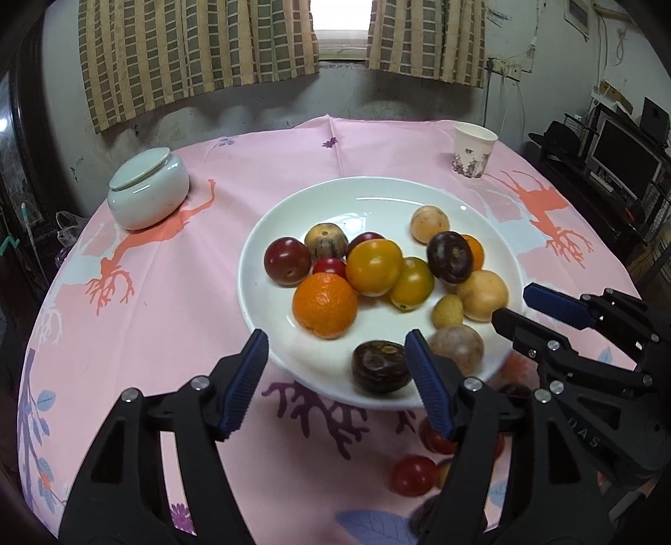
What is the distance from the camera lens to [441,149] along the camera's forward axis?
0.41 metres

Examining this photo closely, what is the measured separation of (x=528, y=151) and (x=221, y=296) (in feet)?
4.81

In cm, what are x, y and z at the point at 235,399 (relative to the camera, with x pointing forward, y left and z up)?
(7.3, 3.3, -4.4)

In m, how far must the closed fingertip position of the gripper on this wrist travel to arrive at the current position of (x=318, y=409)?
0.07

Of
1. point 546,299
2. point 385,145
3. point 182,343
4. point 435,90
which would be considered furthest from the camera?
point 435,90

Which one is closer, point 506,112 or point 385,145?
point 385,145

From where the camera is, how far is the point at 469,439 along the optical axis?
0.05 meters

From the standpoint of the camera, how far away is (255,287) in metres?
0.20

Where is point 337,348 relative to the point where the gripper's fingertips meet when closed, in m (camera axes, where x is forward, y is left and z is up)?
(0.052, -0.002, -0.026)

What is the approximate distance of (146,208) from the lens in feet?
0.88

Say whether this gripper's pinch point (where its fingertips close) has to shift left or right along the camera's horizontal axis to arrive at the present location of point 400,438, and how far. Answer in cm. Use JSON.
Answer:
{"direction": "right", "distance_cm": 4.3}

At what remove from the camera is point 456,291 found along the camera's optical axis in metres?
0.21

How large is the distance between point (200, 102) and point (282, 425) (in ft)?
3.31

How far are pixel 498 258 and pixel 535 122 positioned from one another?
1.27m

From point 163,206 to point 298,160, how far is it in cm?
21.2

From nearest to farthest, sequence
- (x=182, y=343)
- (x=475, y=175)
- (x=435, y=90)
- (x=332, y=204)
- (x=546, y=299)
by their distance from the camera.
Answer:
(x=546, y=299) → (x=182, y=343) → (x=332, y=204) → (x=475, y=175) → (x=435, y=90)

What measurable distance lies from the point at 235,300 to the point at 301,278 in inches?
2.39

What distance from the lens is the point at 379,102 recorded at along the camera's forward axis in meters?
0.83

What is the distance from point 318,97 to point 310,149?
56.8 centimetres

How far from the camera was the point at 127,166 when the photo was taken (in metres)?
0.26

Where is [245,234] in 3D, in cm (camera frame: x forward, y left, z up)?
(27.3, 10.0, 3.4)

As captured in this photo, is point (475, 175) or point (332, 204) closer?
point (332, 204)

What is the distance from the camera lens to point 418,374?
0.09 metres

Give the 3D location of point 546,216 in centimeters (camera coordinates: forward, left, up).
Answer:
(28.0, -31.1, 7.2)

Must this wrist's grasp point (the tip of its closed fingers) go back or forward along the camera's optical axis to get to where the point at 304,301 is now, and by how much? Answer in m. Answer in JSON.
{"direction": "forward", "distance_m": 0.034}

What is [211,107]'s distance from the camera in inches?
28.93

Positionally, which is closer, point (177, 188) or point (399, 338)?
point (399, 338)
